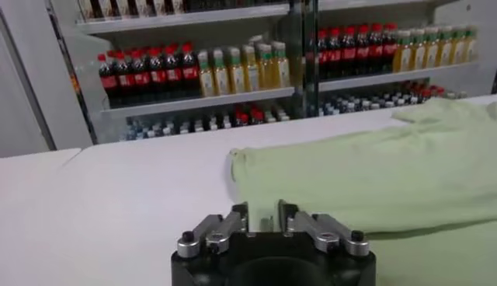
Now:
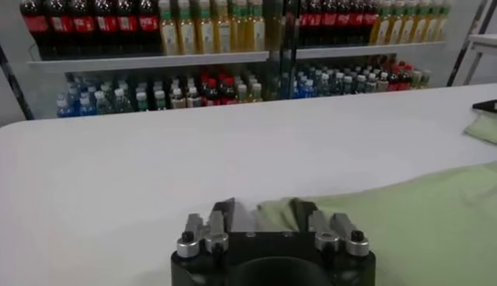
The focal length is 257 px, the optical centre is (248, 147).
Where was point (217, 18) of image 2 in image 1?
[246, 63]
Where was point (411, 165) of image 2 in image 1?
[384, 158]
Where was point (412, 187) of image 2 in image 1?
[378, 172]
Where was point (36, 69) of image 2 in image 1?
[105, 116]
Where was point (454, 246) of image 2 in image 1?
[396, 207]
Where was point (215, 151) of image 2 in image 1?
[226, 155]
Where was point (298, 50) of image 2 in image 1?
[321, 83]
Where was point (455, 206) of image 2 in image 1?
[411, 183]
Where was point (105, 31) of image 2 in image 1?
[157, 82]
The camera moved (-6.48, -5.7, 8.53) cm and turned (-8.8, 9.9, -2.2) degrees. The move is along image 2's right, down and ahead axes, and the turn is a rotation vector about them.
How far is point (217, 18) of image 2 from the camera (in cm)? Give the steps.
In image 1: (246, 63)
Lens distortion: small
Without the rotation = (246, 63) rotated by (8.8, -9.9, 2.2) degrees = (204, 14)
Parallax in x = 204 - 217 = -13 px
Pixels from centre = 204 - 248 = -44 px
Depth = (focal length * move right - pixels from centre * move ahead) / parallax = (257 * (-6.48) - (-44) * 8.53) / (-13) = (-1665.36 - (-375.32)) / (-13) = -1290.04 / (-13) = 99.2 cm
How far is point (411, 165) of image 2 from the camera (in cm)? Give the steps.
In image 1: (384, 158)
Lens distortion: small
Without the rotation = (384, 158) rotated by (8.8, -9.9, 2.2) degrees = (332, 123)
Parallax in x = 332 - 411 = -79 px
Pixels from centre = 332 - 248 = 84 px
Depth = (focal length * move right - pixels from centre * move ahead) / parallax = (257 * (-6.48) - 84 * 8.53) / (-79) = (-1665.36 - 716.52) / (-79) = -2381.88 / (-79) = 30.2 cm
